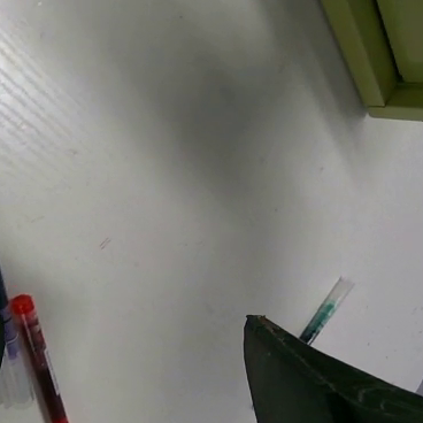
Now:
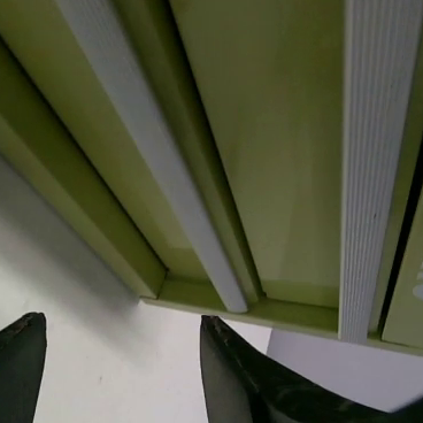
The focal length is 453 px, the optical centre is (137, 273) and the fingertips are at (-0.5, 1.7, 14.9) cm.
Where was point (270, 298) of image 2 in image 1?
out of view
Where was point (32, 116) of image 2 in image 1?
out of view
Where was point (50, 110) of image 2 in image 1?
out of view
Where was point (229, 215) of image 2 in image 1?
out of view
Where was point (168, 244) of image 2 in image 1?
[406, 56]
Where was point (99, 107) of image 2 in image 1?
out of view
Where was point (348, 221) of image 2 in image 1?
out of view
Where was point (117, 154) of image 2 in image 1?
out of view
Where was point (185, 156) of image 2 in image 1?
out of view
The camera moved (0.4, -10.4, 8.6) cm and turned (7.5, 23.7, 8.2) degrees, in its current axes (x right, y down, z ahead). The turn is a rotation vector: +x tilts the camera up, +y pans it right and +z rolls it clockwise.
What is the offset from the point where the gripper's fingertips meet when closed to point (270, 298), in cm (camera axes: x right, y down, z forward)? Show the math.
Match in image 1: out of view, so can't triangulate
Depth by eye ≈ 25.9 cm
Right of the camera = (x - centre x) · depth / focal length = (270 - 137) · 25.9 / 453 = 7.6 cm
Down from the camera = (y - centre y) · depth / focal length = (298 - 273) · 25.9 / 453 = 1.4 cm
Offset = (right, down, depth) - fingertips = (7.6, 1.4, 25.9) - (-0.5, 1.7, 14.9) = (8.1, -0.3, 11.0) cm
Is that point where the fingertips would close? no
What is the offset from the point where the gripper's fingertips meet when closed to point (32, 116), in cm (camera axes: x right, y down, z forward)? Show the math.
Match in image 1: out of view, so can't triangulate
Depth by eye ≈ 16.8 cm
Right of the camera = (x - centre x) · depth / focal length = (32 - 137) · 16.8 / 453 = -3.9 cm
Down from the camera = (y - centre y) · depth / focal length = (116 - 273) · 16.8 / 453 = -5.8 cm
Offset = (right, down, depth) - fingertips = (-3.9, -5.8, 16.8) - (-0.5, 1.7, 14.9) = (-3.4, -7.5, 1.9) cm
Is that point where the fingertips would close? no
